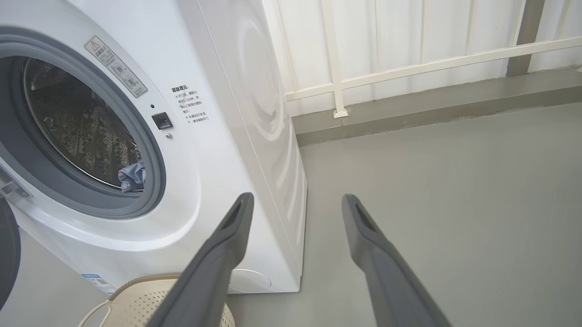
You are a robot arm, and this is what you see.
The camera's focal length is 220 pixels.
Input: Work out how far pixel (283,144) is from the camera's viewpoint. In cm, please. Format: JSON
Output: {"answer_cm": 53.9}
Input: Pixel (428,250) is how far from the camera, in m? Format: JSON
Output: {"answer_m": 0.516}
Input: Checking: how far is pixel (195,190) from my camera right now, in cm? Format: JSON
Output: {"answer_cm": 35.2}
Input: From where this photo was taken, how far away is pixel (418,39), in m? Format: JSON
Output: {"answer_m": 0.913}
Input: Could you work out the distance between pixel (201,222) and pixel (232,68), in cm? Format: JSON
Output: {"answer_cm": 25.4}
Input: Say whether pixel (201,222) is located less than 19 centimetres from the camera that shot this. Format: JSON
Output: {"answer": false}
